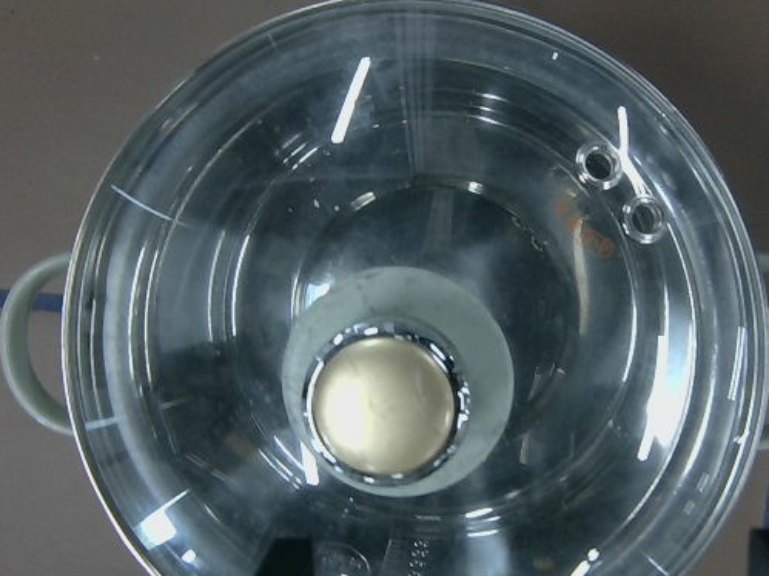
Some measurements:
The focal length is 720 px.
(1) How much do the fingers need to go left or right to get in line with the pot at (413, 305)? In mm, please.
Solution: left: 28
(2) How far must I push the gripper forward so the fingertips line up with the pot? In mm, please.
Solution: 42
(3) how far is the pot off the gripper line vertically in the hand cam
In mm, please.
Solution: up: 49
